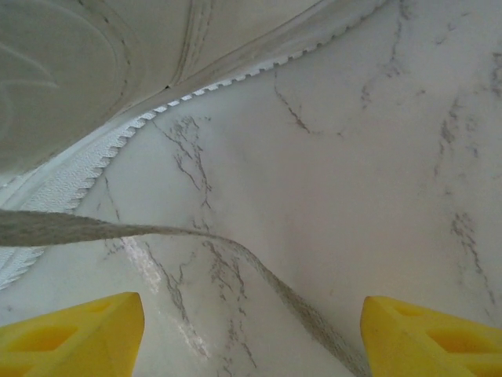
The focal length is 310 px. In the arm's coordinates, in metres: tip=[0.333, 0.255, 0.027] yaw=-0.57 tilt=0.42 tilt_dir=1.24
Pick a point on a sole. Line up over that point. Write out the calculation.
Sole: at (45, 190)
Where the gripper would land: (257, 292)
Offset right in the image: about -0.078 m
Offset up in the image: about 0.037 m
Image right, in the arm's axes = (cos(yaw), sin(yaw)) = (cos(-0.57), sin(-0.57)) = (0.842, -0.540)
Image up, in the arm's axes = (-sin(yaw), cos(yaw)) = (0.540, 0.842)
Move = offset right * image right + offset up * image up = -0.078 * (0.842, -0.540) + 0.037 * (0.540, 0.842) = (-0.046, 0.073) m
New position = tip + move = (0.333, 0.255) + (-0.046, 0.073) = (0.287, 0.328) m
Length of the move = sqrt((-0.046)^2 + 0.073^2) = 0.086 m
Lined up before moving (within 0.02 m)? 0.086 >= 0.02, so no
